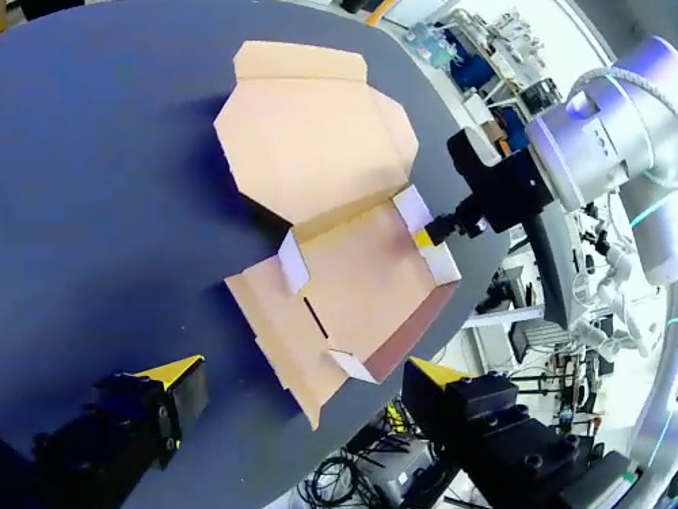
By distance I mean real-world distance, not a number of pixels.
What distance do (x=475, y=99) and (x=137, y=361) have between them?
418.2cm

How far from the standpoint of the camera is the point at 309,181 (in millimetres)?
232

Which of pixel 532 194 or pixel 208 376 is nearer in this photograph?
pixel 208 376

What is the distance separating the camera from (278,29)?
1.195 ft

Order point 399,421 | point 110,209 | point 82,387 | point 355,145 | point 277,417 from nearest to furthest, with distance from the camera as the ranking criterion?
point 82,387, point 110,209, point 277,417, point 355,145, point 399,421

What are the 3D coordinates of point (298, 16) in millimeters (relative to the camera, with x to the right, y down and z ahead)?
(-61, -466, 415)

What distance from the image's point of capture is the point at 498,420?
0.225 ft

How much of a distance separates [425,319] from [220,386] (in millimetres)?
221

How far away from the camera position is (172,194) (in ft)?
0.69

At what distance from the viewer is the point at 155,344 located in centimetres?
17.2

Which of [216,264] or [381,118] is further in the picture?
[381,118]

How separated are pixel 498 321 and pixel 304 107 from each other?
161.6 centimetres

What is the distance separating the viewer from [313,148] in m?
0.23

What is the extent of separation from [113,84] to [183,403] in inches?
12.34

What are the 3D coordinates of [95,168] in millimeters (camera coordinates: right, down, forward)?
(-204, -76, 170)

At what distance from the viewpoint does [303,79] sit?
23.5 centimetres

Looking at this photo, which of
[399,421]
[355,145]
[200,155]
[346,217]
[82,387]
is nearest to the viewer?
[82,387]

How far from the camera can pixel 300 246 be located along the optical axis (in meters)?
0.27

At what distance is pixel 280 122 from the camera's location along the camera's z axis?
0.697ft

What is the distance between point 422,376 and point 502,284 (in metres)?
2.18

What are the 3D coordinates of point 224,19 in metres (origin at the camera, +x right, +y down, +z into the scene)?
(-0.162, -0.367, 0.304)

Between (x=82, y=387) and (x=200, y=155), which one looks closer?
(x=82, y=387)

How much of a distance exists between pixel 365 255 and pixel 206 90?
0.850 feet
